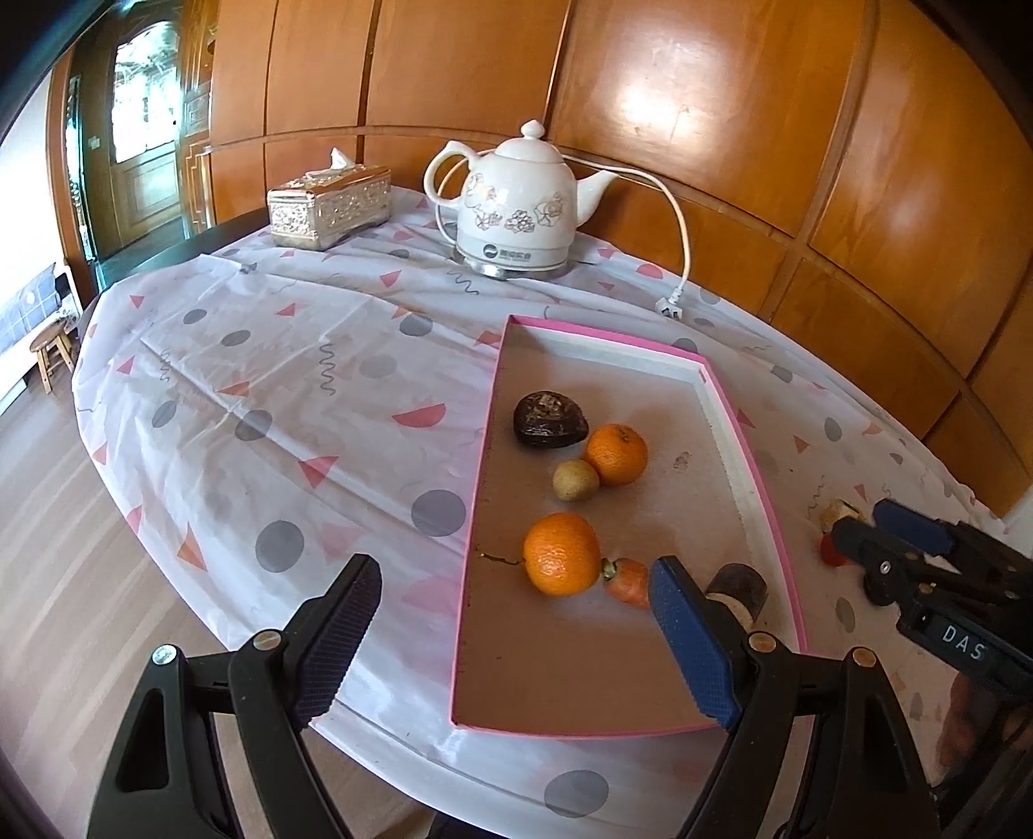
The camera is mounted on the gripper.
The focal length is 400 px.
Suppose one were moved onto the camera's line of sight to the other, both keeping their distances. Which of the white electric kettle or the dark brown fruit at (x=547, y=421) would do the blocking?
The dark brown fruit.
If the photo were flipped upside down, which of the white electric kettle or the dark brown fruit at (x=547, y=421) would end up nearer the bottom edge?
The white electric kettle.
